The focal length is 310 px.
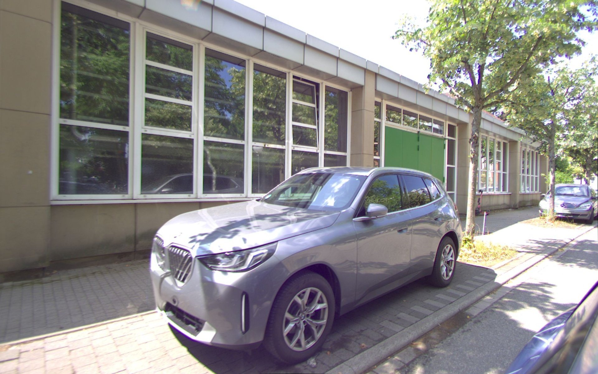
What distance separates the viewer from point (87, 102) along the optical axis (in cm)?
525

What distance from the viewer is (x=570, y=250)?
716 centimetres

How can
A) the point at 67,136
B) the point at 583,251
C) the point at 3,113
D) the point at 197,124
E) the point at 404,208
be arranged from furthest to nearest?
the point at 583,251
the point at 197,124
the point at 67,136
the point at 3,113
the point at 404,208

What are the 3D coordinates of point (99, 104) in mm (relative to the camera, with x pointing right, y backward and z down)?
(-3439, -5438, -1334)

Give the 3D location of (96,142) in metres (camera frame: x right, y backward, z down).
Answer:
(-3.33, -5.18, -0.66)

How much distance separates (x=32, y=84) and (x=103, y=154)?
54.5 inches

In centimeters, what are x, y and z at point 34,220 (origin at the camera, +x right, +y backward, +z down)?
(-359, -425, 50)

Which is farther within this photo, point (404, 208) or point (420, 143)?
point (420, 143)

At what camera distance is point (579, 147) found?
55.5 ft

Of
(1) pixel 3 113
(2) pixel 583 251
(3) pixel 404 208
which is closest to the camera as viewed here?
(3) pixel 404 208

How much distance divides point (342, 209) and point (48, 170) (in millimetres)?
4171

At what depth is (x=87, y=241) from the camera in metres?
4.93

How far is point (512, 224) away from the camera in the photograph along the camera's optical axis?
11.7 metres

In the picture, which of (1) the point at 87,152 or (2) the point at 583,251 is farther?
(2) the point at 583,251

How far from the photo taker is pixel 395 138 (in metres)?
10.9

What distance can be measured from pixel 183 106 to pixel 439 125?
12.9 metres

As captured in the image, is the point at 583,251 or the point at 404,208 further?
the point at 583,251

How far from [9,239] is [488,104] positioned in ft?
28.7

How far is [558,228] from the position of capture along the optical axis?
35.2 ft

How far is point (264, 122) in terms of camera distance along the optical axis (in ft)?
25.5

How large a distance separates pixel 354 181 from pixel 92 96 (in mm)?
4924

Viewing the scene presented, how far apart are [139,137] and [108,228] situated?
5.26ft

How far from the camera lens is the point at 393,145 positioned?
10827mm
